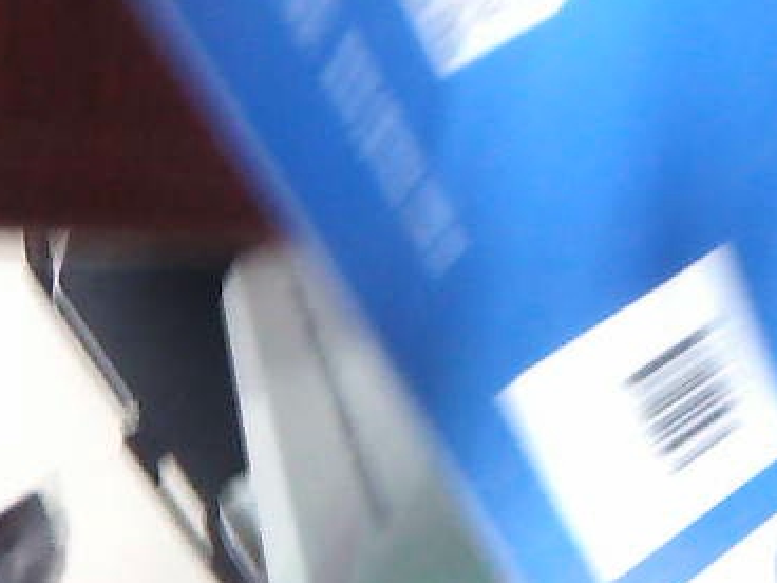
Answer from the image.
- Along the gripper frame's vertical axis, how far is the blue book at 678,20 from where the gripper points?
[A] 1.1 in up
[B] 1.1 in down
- A
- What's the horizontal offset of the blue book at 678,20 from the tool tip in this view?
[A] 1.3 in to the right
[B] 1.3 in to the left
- A
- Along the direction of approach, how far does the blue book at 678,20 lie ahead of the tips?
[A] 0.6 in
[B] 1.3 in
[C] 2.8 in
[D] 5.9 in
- C
